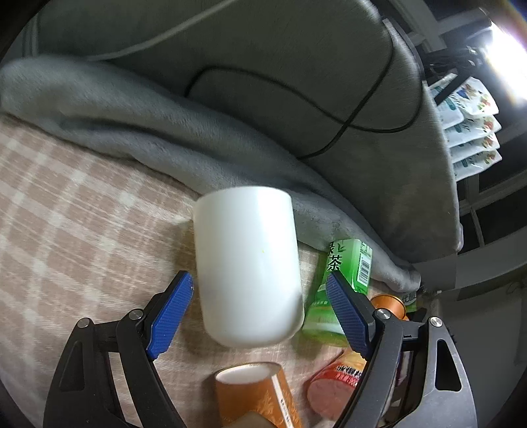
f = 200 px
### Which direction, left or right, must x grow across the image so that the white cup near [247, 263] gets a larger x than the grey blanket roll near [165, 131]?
Right

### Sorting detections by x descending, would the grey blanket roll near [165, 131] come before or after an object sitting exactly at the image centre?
After

